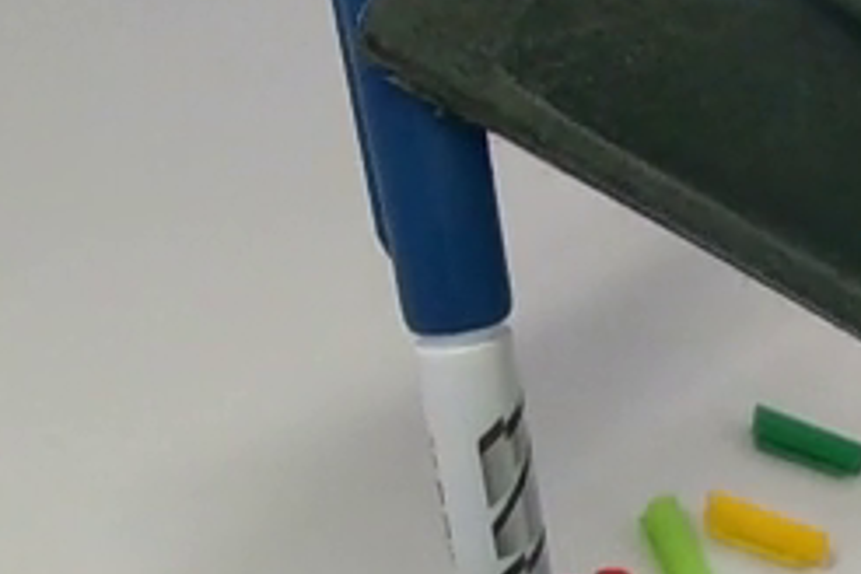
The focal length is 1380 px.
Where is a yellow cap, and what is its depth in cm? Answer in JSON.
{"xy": [768, 537], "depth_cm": 44.0}
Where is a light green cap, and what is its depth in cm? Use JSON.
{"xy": [680, 554], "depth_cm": 42.8}
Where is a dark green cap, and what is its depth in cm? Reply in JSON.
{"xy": [810, 442], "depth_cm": 46.9}
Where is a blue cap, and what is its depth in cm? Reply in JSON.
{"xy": [411, 103], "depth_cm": 12.1}
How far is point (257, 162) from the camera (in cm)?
51.5
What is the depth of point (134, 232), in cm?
48.0
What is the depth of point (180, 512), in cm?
40.9
